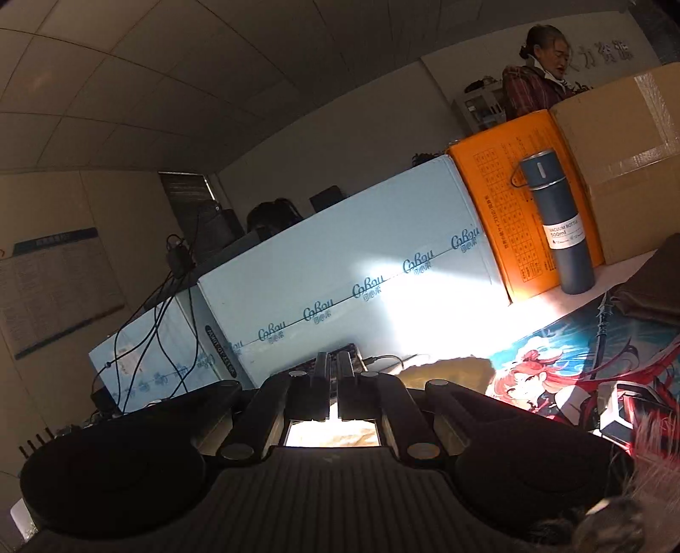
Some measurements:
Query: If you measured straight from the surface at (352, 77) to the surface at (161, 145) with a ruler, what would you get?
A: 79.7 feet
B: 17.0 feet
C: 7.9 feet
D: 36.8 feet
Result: C
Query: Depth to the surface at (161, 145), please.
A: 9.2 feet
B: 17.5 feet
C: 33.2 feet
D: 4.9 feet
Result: A
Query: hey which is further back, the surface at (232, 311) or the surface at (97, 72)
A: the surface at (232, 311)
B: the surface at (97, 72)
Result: B
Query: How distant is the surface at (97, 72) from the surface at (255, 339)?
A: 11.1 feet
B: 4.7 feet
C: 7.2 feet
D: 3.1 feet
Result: C
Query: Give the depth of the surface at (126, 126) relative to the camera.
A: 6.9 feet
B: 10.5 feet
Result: A
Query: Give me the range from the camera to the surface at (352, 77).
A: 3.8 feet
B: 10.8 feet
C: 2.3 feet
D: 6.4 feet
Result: B
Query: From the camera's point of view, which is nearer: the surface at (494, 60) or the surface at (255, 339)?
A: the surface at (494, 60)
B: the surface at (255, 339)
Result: B
